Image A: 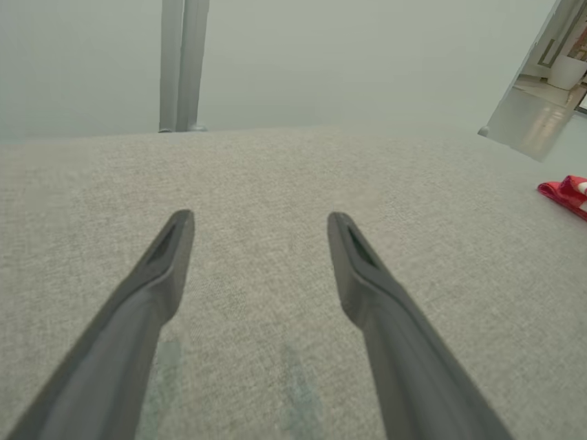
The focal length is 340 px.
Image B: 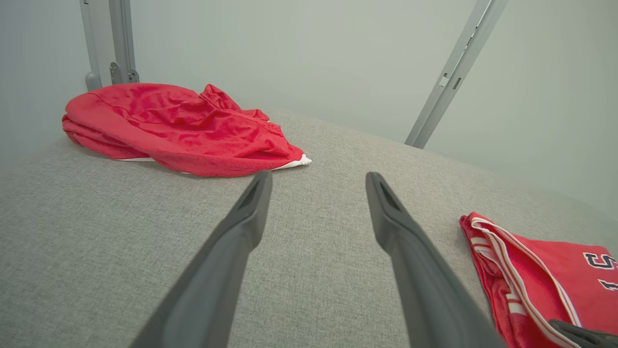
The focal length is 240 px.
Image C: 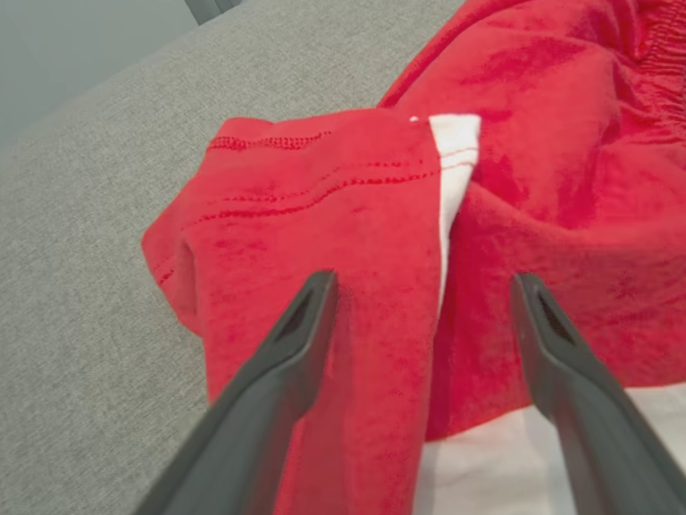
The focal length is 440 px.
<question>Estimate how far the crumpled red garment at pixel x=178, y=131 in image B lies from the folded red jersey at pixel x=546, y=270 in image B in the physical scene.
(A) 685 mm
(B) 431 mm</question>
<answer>B</answer>
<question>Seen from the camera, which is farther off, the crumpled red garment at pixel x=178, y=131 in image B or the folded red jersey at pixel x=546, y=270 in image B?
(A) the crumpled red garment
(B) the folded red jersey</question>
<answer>A</answer>
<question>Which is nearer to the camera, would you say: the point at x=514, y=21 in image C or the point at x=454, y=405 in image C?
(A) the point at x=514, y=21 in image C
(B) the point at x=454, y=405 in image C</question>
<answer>B</answer>
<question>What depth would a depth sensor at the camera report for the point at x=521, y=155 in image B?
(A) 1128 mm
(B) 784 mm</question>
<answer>B</answer>
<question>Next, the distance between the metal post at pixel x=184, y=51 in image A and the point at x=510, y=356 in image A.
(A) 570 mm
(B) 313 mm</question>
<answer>A</answer>
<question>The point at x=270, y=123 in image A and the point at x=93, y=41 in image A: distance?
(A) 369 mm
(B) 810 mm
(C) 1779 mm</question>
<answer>A</answer>
